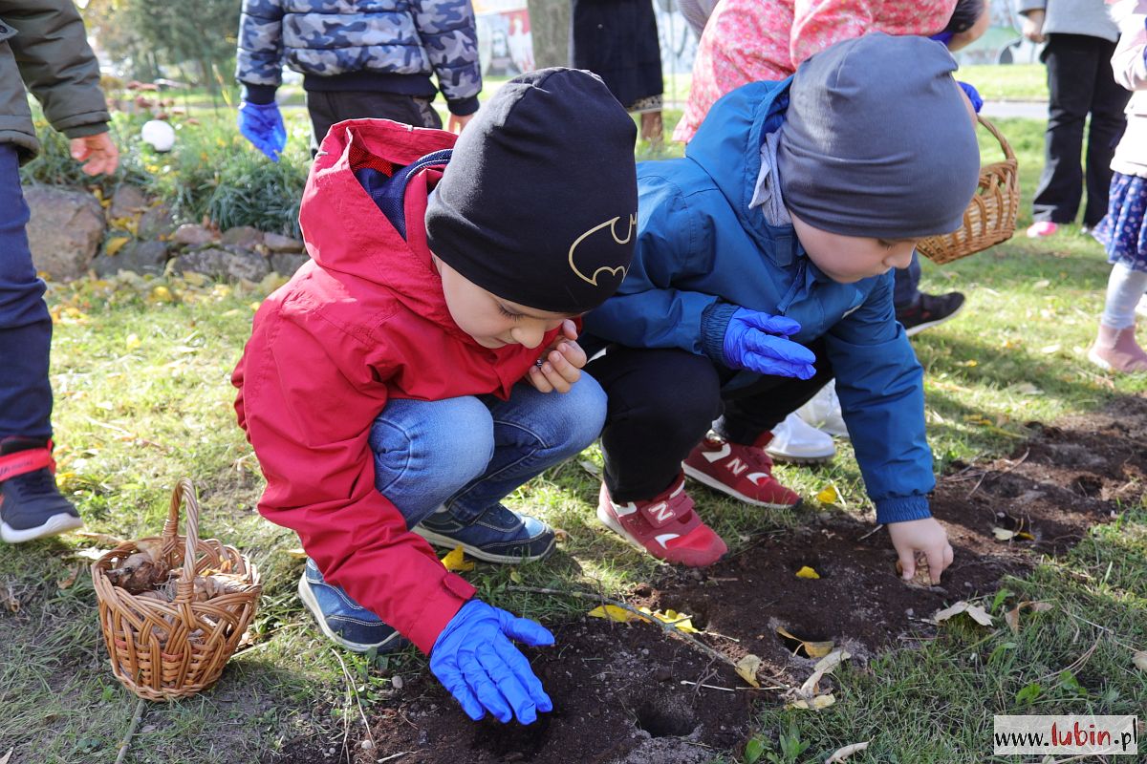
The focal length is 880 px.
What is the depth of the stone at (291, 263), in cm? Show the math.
Edge pixels: (269, 258), (308, 258)
Real size: about 19.5 cm
Apparent size = 308 - 269 = 39 px
Depth = focal length * real size / apparent size = 880 * 19.5 / 39 = 440.0 cm
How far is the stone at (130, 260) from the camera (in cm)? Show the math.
Edge pixels: (93, 261), (169, 257)
Real size: about 38.2 cm
Apparent size = sqrt((169 - 93)^2 + (261 - 257)^2) = 76 px
Depth = focal length * real size / apparent size = 880 * 38.2 / 76 = 442.3 cm
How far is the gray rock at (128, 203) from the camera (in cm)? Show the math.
Edge pixels: (110, 201), (147, 201)
Real size: about 19.5 cm
Apparent size = 147 - 110 = 37 px
Depth = focal length * real size / apparent size = 880 * 19.5 / 37 = 463.8 cm
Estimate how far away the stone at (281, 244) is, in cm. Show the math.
Edge pixels: (263, 241), (304, 247)
Real size: about 20.7 cm
Apparent size = sqrt((304 - 263)^2 + (247 - 241)^2) = 41 px
Depth = focal length * real size / apparent size = 880 * 20.7 / 41 = 444.3 cm
